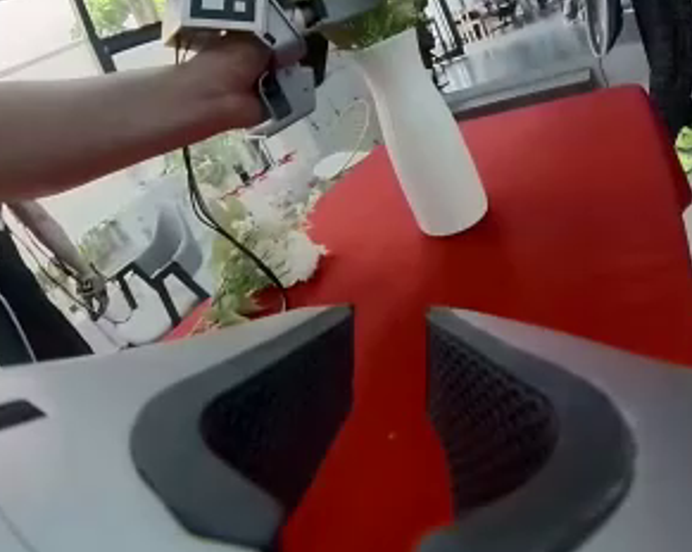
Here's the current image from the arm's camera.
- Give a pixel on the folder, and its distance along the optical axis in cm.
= Can't see any folder
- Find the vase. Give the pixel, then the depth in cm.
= (422, 143), 35.5 centimeters
